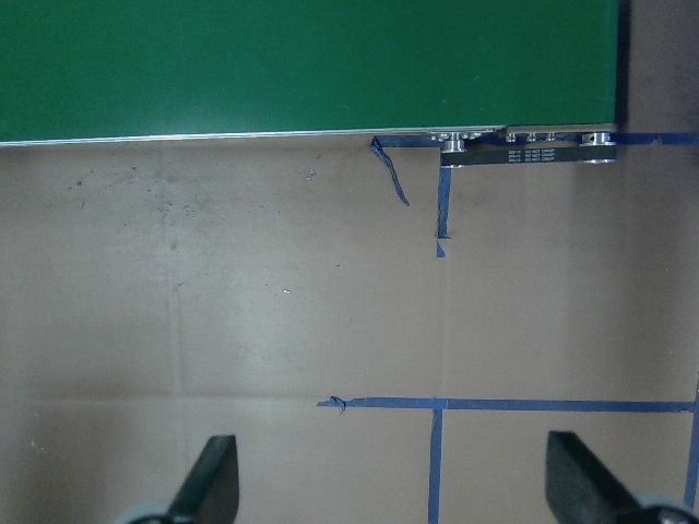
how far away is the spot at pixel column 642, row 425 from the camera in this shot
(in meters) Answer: approx. 0.467 meters
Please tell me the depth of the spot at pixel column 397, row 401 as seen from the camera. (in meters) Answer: approx. 0.474 meters
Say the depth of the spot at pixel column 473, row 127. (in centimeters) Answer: approx. 36.3 centimeters
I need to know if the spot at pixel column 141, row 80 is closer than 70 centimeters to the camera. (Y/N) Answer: Y
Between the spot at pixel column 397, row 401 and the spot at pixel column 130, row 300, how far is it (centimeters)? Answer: approx. 26.5 centimeters
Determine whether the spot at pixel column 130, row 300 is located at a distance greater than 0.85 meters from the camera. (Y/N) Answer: N
